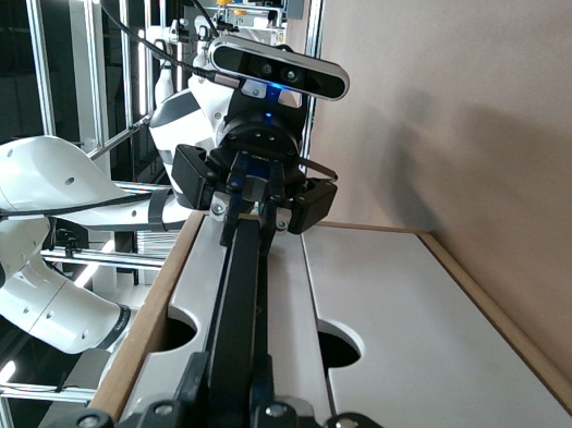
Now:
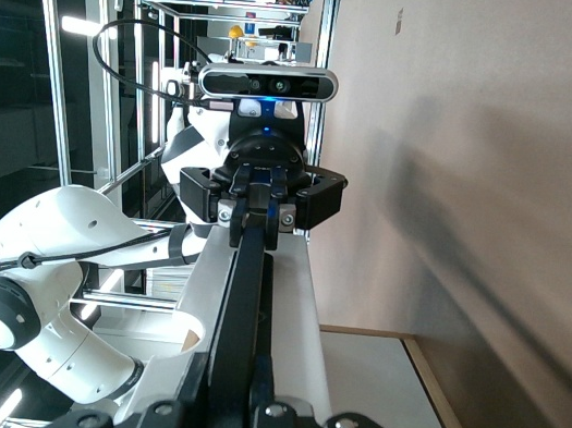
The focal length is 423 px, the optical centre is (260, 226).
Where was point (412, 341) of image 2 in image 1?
[428, 235]
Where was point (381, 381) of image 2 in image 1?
[400, 263]
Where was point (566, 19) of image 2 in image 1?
out of view
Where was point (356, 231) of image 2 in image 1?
[358, 157]
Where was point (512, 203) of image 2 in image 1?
[559, 28]
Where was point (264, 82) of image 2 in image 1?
moved
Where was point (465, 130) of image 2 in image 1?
out of view
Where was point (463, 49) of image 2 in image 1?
out of view
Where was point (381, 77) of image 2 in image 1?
out of view
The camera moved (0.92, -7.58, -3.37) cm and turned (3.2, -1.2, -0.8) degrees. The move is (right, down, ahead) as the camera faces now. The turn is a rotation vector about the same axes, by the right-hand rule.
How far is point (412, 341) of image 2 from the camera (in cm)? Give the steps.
Match in image 1: (428, 235)
Lens distortion: small
Without the rotation = (428, 235) rotated by (-3.2, 1.2, 0.8) degrees = (439, 261)
Shift in y = 261 - 341 = -80 px
Pixels from centre = 261 - 226 = 35 px
Depth = (focal length * move down - pixels from centre * move ahead) / shift = (423 * (-7.58) - 35 * (-3.37)) / (-80) = (-3206.34 - (-117.95)) / (-80) = -3088.39 / (-80) = 38.6 cm
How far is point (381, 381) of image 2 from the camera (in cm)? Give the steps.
Match in image 1: (400, 263)
Lens distortion: small
Without the rotation = (400, 263) rotated by (-3.2, 1.2, 0.8) degrees = (410, 289)
Shift in y = 289 - 381 = -92 px
Pixels from centre = 289 - 226 = 63 px
Depth = (focal length * move down - pixels from centre * move ahead) / shift = (423 * (-7.58) - 63 * (-3.37)) / (-92) = (-3206.34 - (-212.31)) / (-92) = -2994.03 / (-92) = 32.5 cm
